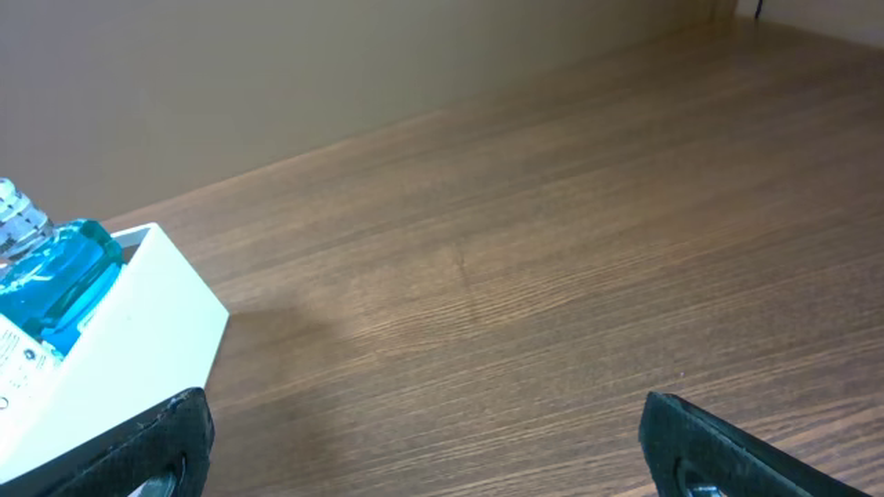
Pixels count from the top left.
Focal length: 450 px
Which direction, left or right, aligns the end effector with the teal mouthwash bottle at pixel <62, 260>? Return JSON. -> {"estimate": "left"}
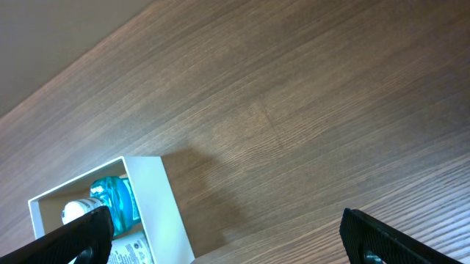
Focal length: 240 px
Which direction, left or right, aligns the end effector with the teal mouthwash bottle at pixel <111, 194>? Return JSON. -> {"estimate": "left"}
